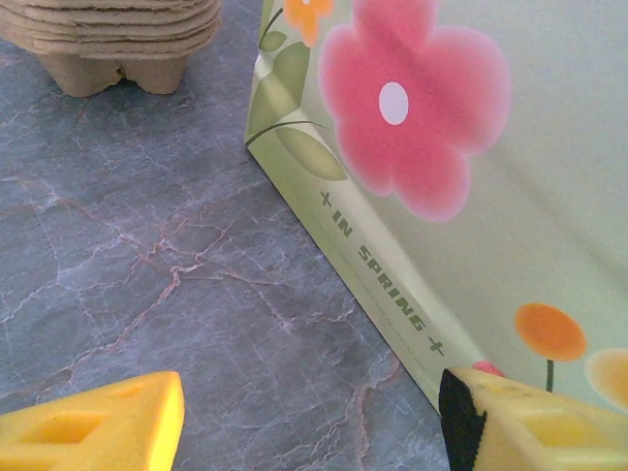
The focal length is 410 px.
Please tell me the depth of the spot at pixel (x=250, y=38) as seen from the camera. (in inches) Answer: Approximately 11.0 in
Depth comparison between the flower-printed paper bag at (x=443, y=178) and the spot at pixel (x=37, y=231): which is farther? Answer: The spot at pixel (x=37, y=231)
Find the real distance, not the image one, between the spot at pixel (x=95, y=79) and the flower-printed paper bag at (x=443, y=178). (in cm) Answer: Approximately 18.5 cm
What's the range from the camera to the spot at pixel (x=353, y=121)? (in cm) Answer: Approximately 14.5 cm
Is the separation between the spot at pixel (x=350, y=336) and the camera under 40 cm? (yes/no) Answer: Yes
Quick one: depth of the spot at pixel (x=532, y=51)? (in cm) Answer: Approximately 9.1 cm
